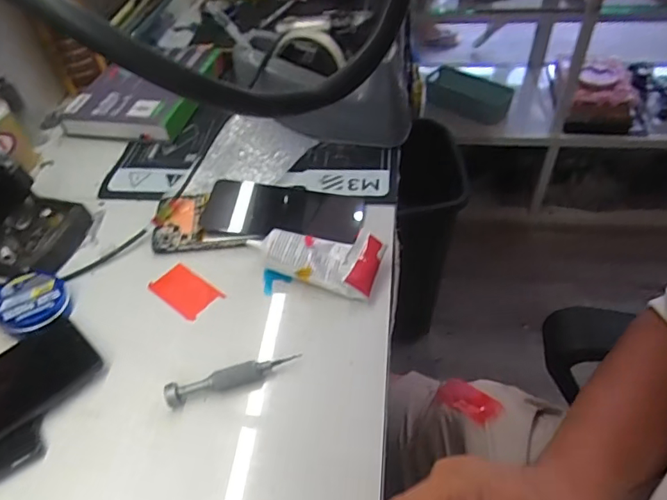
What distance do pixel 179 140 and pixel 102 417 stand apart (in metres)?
0.359

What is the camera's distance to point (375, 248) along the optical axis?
46.6cm

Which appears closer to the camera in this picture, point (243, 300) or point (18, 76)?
point (243, 300)

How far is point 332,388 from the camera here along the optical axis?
0.396 metres

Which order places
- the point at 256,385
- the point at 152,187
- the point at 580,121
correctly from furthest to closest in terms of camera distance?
1. the point at 580,121
2. the point at 152,187
3. the point at 256,385

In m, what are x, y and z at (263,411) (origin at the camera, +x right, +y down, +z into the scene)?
(-0.053, 0.122, 0.384)

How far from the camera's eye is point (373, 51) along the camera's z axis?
1.131 feet

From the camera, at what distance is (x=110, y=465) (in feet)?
1.243

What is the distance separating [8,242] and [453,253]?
3.662 feet

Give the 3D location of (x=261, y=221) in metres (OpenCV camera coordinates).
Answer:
(-0.083, -0.032, 0.582)

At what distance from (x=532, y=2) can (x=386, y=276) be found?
1412 mm

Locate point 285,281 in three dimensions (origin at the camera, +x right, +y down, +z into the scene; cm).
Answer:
(-4.5, 3.0, 47.8)

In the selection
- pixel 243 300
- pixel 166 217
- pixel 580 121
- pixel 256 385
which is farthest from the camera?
pixel 580 121

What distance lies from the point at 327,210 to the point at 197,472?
300 mm

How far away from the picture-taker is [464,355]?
4.120 ft

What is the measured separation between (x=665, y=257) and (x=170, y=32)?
4.936 ft

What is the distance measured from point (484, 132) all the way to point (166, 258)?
1.176 m

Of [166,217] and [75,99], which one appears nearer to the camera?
[166,217]

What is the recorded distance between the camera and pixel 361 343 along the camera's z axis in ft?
1.396

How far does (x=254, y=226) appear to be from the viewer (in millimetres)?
585

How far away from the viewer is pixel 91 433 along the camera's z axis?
1.291 ft

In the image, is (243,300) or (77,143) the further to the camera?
(77,143)

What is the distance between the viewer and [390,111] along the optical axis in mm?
642
